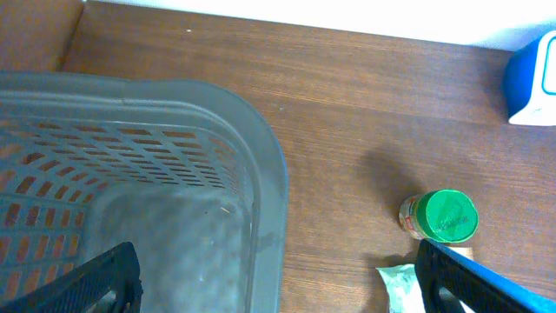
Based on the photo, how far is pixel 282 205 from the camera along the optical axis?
0.162 m

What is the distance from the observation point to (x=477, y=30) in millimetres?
475

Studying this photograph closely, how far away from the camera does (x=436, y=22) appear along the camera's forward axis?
470 millimetres

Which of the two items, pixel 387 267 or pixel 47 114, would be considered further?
pixel 387 267

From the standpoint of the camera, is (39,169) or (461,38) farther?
(461,38)

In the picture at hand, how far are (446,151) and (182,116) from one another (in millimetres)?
438

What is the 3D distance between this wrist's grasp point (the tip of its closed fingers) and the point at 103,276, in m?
0.052

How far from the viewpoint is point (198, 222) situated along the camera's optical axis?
1.367 feet

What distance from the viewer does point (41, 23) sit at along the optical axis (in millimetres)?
449

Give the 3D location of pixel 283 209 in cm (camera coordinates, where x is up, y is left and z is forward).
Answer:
(-3.0, -0.3, 16.2)

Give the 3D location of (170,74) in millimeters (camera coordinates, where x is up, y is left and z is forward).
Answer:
(146, 191, 495)

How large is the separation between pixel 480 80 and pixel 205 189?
50.8cm

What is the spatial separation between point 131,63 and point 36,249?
0.324 m

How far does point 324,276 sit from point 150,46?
1.609 feet

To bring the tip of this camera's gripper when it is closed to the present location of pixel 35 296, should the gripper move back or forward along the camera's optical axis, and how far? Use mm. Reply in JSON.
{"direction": "back", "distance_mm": 32}

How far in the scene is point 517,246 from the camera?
42.5 cm

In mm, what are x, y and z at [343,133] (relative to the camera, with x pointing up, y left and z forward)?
(40, -107, 469)

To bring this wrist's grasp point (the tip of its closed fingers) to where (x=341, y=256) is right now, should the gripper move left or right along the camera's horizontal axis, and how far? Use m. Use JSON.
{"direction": "right", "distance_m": 0.094}

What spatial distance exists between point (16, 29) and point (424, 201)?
0.626 metres

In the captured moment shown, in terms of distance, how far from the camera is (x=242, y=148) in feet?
0.576

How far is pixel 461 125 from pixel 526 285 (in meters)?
0.256

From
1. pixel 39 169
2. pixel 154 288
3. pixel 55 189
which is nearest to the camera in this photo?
pixel 39 169

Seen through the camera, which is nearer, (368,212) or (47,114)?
(47,114)

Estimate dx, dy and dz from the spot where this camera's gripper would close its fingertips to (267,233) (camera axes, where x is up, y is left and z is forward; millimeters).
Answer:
(-9, 6, 64)

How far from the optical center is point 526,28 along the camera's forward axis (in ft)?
1.489

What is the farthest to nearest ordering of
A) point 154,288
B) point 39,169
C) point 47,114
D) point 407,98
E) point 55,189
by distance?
point 407,98 → point 154,288 → point 55,189 → point 39,169 → point 47,114

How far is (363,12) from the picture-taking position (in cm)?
47.5
